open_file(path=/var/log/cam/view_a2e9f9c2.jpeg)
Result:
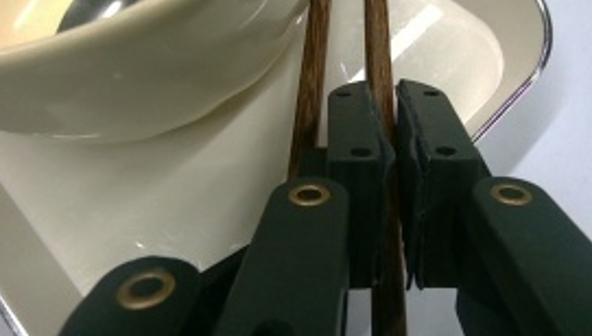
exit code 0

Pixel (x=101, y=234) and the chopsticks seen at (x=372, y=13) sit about 3.7 inches from each other.
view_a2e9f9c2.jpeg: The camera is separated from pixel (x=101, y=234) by 5.2 inches.
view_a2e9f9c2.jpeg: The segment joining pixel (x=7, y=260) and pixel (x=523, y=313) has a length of 4.6 inches.
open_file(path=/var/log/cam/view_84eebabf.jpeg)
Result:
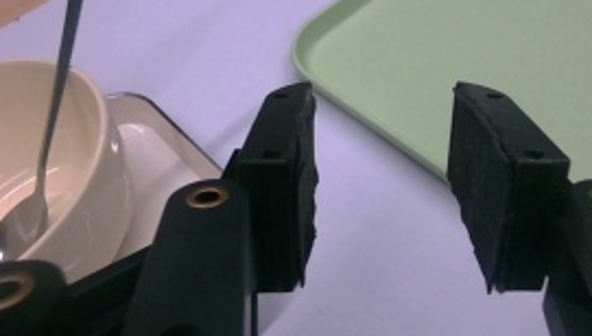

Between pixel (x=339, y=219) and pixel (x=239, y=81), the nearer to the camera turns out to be pixel (x=339, y=219).
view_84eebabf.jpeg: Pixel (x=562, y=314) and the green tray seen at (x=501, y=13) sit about 9.8 inches from each other.
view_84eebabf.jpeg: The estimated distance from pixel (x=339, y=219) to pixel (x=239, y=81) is 4.5 inches.
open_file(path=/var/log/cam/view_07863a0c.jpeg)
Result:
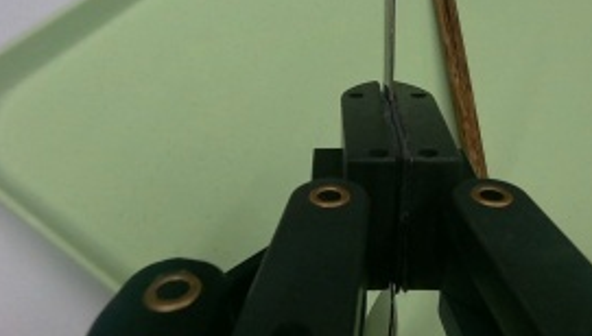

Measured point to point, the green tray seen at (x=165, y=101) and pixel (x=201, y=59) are 1.0 inches apart.
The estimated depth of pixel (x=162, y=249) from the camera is 6.6 inches.
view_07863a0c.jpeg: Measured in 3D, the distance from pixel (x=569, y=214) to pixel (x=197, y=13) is 7.2 inches.
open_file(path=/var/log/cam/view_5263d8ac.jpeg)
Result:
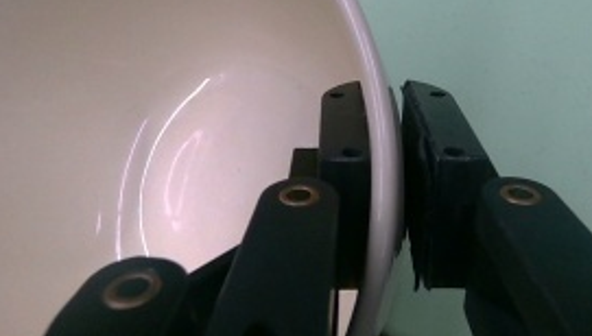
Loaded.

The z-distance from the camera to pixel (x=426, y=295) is 6.2 inches.
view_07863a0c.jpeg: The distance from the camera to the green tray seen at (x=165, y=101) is 7.8 inches.
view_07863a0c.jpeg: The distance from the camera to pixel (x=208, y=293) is 2.5 inches.
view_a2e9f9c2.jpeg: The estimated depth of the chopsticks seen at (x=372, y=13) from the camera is 5.1 inches.
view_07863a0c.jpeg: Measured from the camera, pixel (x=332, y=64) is 8.3 inches away.
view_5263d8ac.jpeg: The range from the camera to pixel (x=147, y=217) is 7.2 inches.
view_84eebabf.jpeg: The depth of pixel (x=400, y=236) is 8.4 inches.
